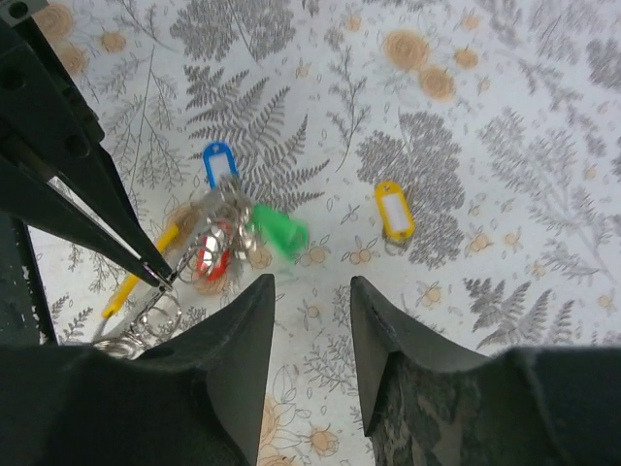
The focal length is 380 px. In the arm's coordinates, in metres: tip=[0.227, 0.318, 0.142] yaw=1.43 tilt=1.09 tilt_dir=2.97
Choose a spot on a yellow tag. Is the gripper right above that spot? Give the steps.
Yellow tag: pixel (394, 210)
Where the gripper would land: (304, 301)
Offset right in the picture: about 0.070 m
Offset up in the picture: about 0.070 m
Picture right, in the arm's axes = (cos(yaw), sin(yaw)) = (cos(1.43), sin(1.43)) = (0.140, 0.990)
Picture up, in the arm's axes = (-sin(yaw), cos(yaw)) = (-0.990, 0.140)
Move = offset right * picture right + offset up * picture up = 0.070 * (0.140, 0.990) + 0.070 * (-0.990, 0.140) = (-0.059, 0.079) m
Target = tip + move = (0.227, 0.318) + (-0.059, 0.079) = (0.168, 0.397) m
Length of the move = sqrt((-0.059)^2 + 0.079^2) = 0.099 m
Lined up (within 0.02 m)? 0.099 >= 0.02, so no
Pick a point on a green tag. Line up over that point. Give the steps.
Green tag: pixel (279, 230)
Where the gripper would land: (304, 301)
Offset right in the picture: about -0.018 m
Offset up in the picture: about 0.052 m
Picture right, in the arm's axes = (cos(yaw), sin(yaw)) = (cos(1.43), sin(1.43)) = (0.140, 0.990)
Picture up, in the arm's axes = (-sin(yaw), cos(yaw)) = (-0.990, 0.140)
Move = offset right * picture right + offset up * picture up = -0.018 * (0.140, 0.990) + 0.052 * (-0.990, 0.140) = (-0.054, -0.011) m
Target = tip + move = (0.227, 0.318) + (-0.054, -0.011) = (0.173, 0.307) m
Length of the move = sqrt((-0.054)^2 + (-0.011)^2) = 0.055 m
Lined up already (within 0.02 m)? 0.055 >= 0.02, so no
